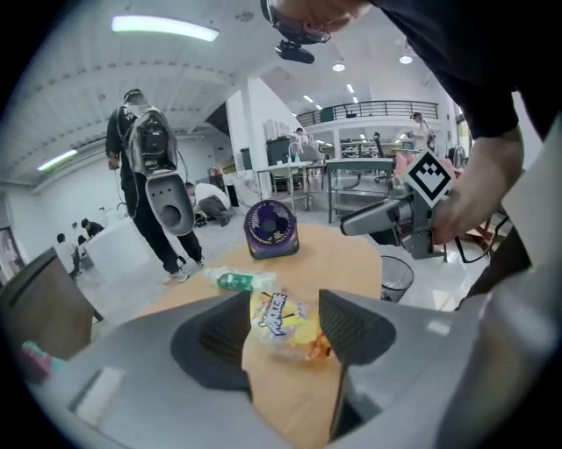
**Give the depth of the point at column 266, row 111 relative to the camera.**
Approximately 3.110 m

**How much distance separates the camera from the point at column 190, row 249?**
Approximately 1.054 m

**Looking at this photo, what's the depth of the bag at pixel column 279, row 317?**
Approximately 0.176 m

